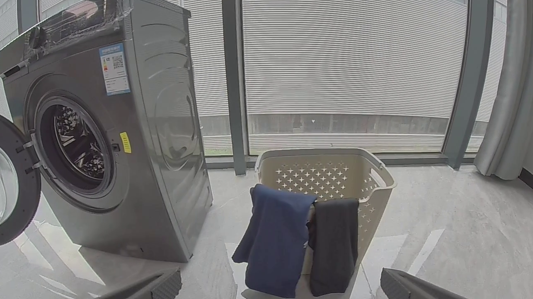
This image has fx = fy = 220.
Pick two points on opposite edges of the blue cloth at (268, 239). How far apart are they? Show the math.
Physical size ≈ 16.1 cm
Endpoints: (244, 234), (304, 248)
Apparent size = √((304 - 244)² + (248 - 234)²) = 62 px
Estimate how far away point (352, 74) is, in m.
1.153
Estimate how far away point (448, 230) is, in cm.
78.6
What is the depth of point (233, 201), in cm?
104.0
